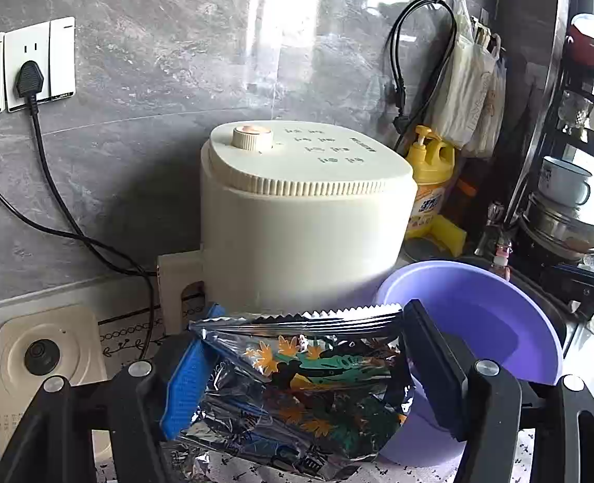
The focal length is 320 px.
Tell me if the purple basin at x=474, y=307 is nearer to the camera than 13cm. (yes/no) -> no
depth from camera for the cream appliance at x=307, y=224
Report lengths in centimetres. -> 24.0cm
Depth of the crinkled foil snack bag at x=313, y=396 from the viewer, in centimetres? -> 10.4cm
